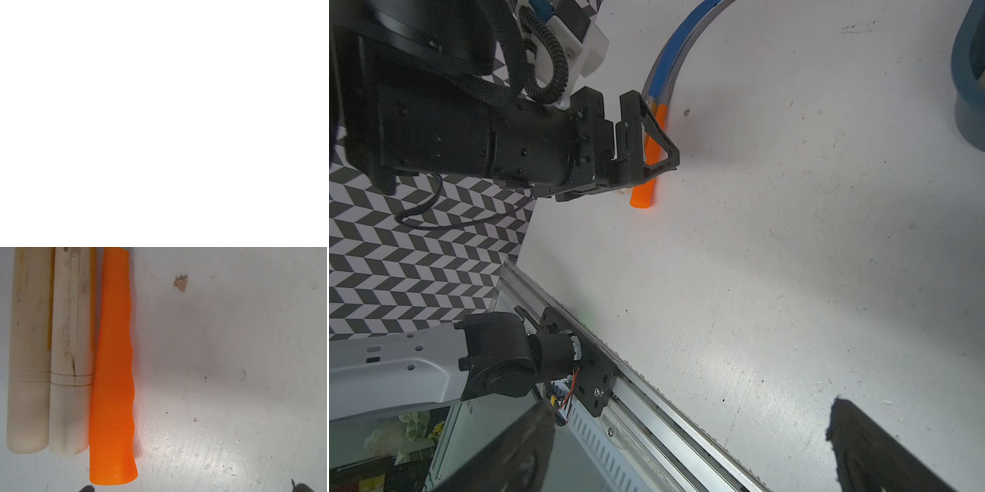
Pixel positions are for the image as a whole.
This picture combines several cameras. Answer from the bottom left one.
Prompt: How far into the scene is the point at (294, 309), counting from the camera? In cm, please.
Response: about 14.4 cm

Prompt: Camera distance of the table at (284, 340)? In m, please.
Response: about 0.147 m

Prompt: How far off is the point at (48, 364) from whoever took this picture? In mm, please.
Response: about 128 mm

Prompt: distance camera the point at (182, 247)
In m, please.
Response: about 0.137 m

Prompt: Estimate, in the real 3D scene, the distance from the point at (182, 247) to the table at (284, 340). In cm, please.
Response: about 9.8 cm

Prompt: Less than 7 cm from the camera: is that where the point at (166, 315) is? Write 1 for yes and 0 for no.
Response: 0

